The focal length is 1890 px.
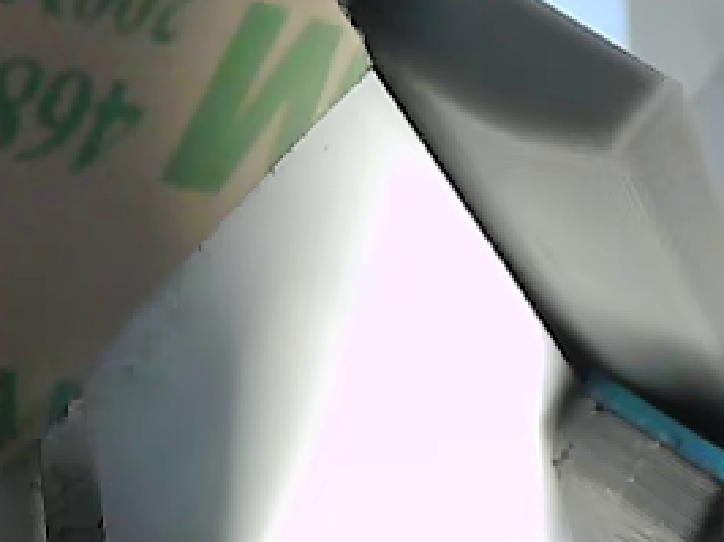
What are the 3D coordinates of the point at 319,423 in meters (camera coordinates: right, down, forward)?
(-0.003, 0.011, 0.134)

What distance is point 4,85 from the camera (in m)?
0.096

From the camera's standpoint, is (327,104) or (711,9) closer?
(327,104)

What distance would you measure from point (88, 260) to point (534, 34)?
0.031 meters

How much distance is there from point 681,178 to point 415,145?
0.059 ft

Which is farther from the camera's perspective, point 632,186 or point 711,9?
point 711,9

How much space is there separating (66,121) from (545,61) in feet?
0.102

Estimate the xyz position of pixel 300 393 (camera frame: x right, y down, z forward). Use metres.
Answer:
(-0.004, 0.008, 0.130)

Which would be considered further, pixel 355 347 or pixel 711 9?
pixel 711 9

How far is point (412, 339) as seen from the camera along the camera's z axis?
0.136 m

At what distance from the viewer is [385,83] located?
0.121m

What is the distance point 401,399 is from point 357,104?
29mm

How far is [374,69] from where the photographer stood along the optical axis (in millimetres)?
118

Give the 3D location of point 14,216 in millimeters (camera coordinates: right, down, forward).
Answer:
(-19, -3, 101)

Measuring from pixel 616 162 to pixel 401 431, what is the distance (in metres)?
0.037

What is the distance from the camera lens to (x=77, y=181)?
10.3cm

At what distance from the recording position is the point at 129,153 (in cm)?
10.5

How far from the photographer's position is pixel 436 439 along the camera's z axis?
0.145 meters

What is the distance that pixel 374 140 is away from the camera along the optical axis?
0.397 feet

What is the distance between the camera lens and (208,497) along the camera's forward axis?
0.424ft

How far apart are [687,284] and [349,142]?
0.082ft
